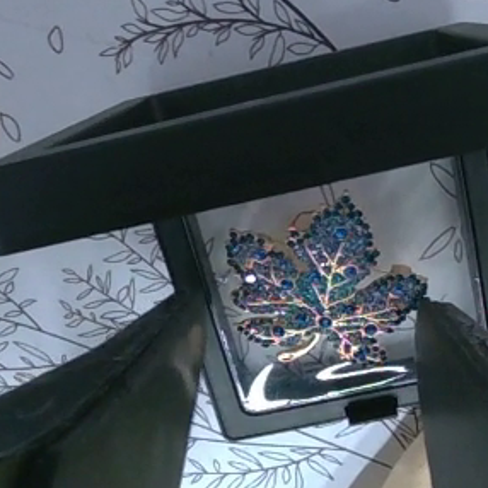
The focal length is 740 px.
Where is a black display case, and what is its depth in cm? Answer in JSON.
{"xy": [265, 162], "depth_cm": 8.0}
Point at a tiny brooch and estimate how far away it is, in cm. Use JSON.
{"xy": [299, 294], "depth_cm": 15.1}
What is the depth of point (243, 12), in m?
0.143
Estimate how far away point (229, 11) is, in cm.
14.3
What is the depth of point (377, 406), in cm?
16.2
